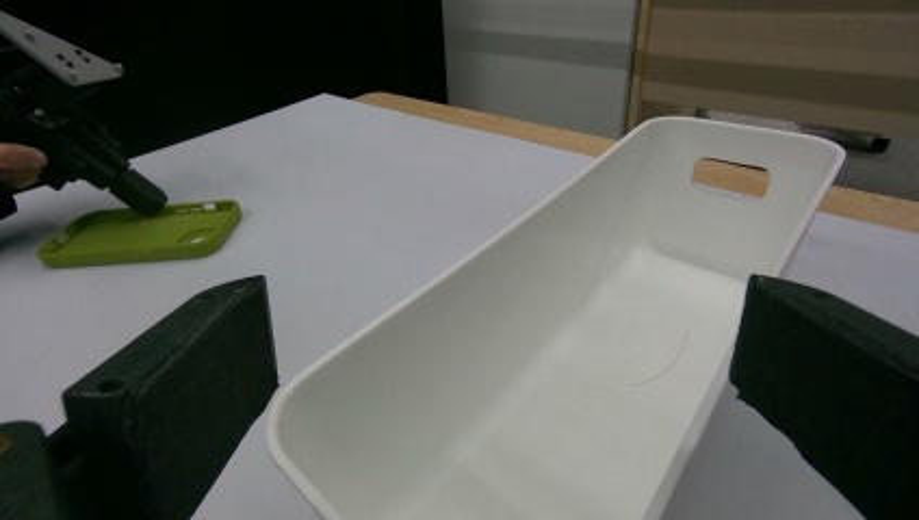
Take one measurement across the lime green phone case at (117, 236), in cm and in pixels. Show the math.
Physical size ≈ 16.0 cm
Endpoints: (43, 243), (235, 226)
Apparent size = √((235 - 43)² + (243 - 226)²) = 193 px
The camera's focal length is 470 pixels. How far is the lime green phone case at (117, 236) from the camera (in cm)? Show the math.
Depth = focal length × physical size / apparent size = 470 × 16.0 / 193 = 39.0 cm
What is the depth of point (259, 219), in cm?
41.9
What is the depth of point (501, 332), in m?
0.219
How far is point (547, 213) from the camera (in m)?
0.214
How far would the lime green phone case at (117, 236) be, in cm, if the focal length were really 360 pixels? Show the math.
Depth = focal length × physical size / apparent size = 360 × 16.0 / 193 = 29.8 cm
